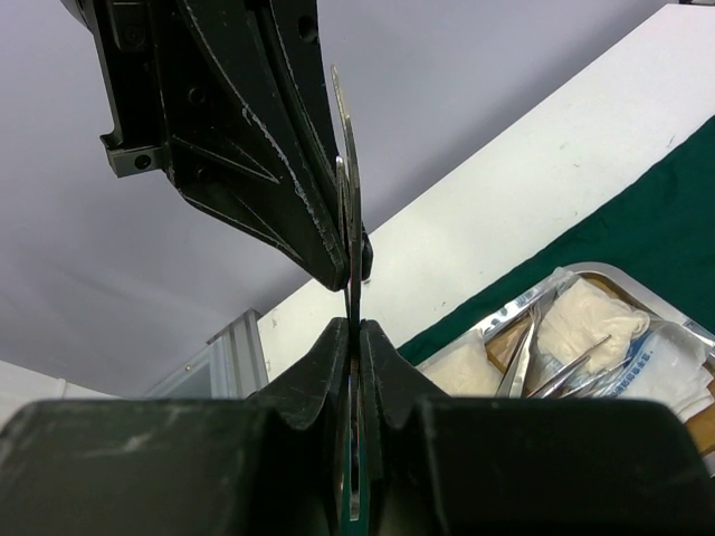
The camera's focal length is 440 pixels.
Checking point x=413, y=389 against point x=20, y=335, the one with less depth is point x=413, y=389.
Weighing point x=626, y=93 against point x=667, y=313 for camera distance, the nearer is point x=667, y=313.
From where the picture was taken, point x=711, y=324 is about 315 mm away.
The range from the camera to point x=688, y=251 is 354 mm.
The estimated depth of point x=635, y=333 from the camera is 319 mm.
The direct distance between point x=635, y=333 and point x=413, y=389 works out to 306 mm.
